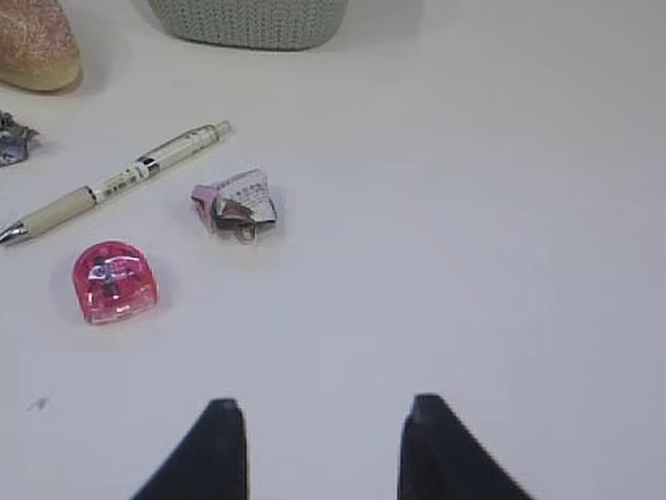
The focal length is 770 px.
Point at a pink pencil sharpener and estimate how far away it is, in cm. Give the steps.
Position in the image: (114, 282)
Endpoints: (101, 244), (126, 318)
Size in the image = √((126 − 101)² + (318 − 244)²) = 78 px
True size ≈ 4.1 cm
Distance = focal length × true size / size in the image = 770 × 4.1 / 78 = 40.5 cm
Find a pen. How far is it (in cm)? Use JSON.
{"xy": [76, 203], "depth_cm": 41.9}
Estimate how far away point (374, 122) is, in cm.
48.5
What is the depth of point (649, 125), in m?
0.498
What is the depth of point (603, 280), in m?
0.418
